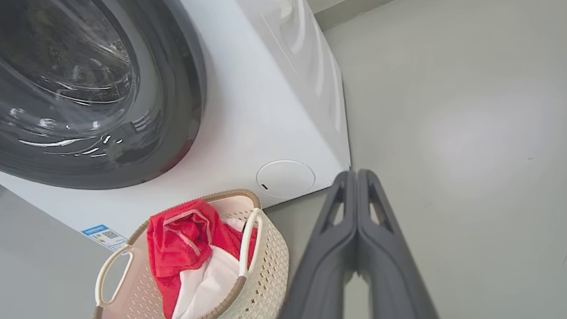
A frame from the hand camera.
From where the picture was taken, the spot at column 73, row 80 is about 61.3 centimetres away.
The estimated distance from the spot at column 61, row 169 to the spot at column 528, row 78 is 91.3 centimetres.
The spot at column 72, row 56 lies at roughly 58.1 centimetres from the camera.
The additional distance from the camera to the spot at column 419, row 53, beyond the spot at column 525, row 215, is 43.5 centimetres.
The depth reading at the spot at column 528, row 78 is 63.1 centimetres.
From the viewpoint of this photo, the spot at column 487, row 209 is 50.3 centimetres away.
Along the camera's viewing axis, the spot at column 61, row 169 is 65.6 centimetres out.
